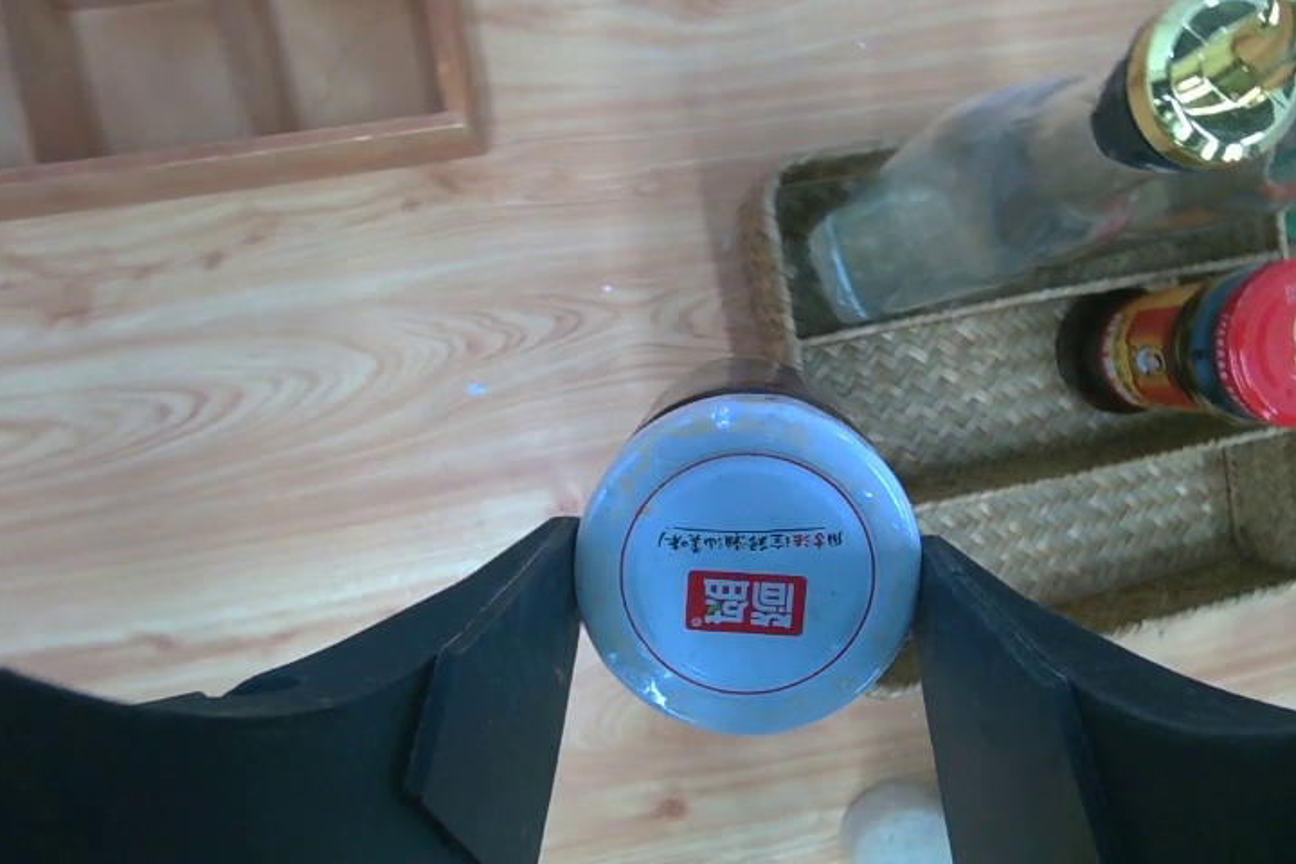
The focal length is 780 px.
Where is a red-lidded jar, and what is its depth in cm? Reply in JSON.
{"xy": [1248, 346], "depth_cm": 29.1}
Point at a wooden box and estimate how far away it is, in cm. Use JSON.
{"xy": [150, 99], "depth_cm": 35.7}
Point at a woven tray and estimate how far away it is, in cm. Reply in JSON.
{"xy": [1142, 517], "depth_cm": 44.0}
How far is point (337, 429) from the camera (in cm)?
38.3
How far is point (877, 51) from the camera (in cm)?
40.1
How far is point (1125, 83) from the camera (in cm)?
15.8
